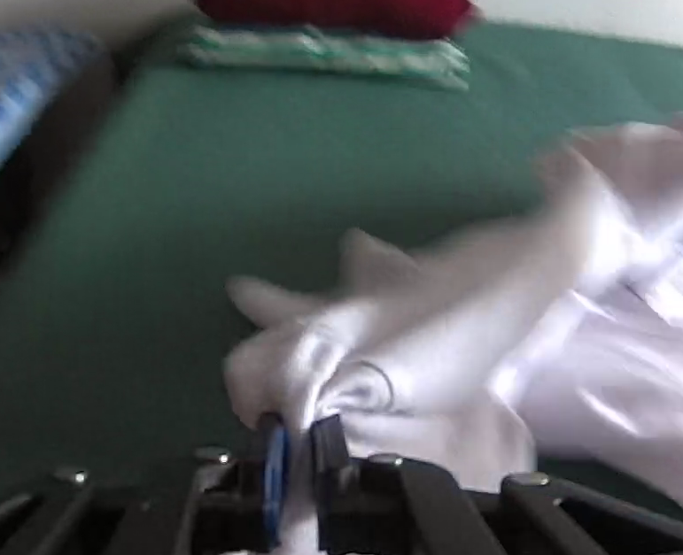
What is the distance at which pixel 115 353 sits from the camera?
1.141 feet

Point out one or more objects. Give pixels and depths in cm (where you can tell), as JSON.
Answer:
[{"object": "crumpled white garment", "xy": [512, 316]}, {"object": "green-covered table", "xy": [202, 174], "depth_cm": 48.2}]

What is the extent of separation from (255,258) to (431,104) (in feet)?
0.893

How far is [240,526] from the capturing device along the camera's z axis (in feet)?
0.318

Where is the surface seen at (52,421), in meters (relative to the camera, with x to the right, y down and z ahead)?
(-0.148, 0.075, 0.311)

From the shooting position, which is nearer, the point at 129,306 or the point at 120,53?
the point at 129,306

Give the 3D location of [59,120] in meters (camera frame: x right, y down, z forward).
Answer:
(-0.425, -0.238, 0.914)

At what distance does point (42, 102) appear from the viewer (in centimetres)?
66.2

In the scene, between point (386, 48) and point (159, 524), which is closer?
point (159, 524)

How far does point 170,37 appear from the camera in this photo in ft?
2.364

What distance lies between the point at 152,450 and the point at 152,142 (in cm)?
29.3

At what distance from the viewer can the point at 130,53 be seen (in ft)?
2.832

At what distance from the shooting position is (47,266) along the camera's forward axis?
0.399 meters

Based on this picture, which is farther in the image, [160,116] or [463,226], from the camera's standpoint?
[160,116]

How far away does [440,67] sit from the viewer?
0.629 metres

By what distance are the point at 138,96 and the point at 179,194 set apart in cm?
17.5

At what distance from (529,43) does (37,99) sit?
577 mm

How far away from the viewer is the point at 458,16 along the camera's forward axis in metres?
0.622
